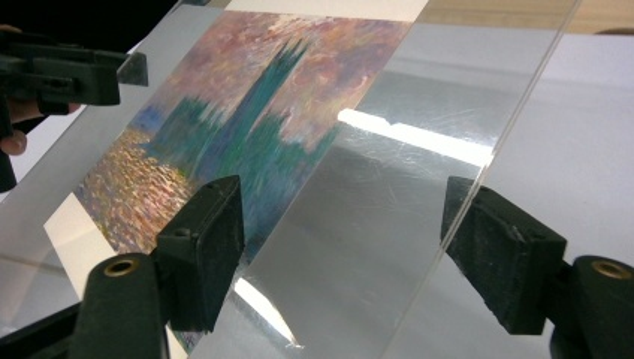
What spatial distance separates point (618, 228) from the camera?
13.9 cm

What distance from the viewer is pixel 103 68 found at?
7.59 inches

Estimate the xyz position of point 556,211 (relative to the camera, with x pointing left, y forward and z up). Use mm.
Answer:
(-113, 151, -15)

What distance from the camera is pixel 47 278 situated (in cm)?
25.8

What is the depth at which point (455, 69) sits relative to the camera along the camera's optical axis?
22.7 centimetres

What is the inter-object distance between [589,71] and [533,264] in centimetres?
18.8

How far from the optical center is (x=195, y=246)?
0.063m

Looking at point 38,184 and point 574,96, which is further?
point 38,184

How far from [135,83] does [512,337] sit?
27.4 cm

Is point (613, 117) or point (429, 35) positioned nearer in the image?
point (613, 117)

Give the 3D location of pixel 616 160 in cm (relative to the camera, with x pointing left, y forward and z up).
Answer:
(-14.4, 15.5, 0.9)

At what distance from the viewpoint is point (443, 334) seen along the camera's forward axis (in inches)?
5.51

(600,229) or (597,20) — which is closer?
(600,229)

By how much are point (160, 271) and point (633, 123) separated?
0.218 m

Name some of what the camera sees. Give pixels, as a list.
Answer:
- clear panel [417, 195]

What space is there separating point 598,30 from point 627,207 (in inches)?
6.17

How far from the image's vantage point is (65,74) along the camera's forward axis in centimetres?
18.8

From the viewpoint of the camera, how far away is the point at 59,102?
20.4cm
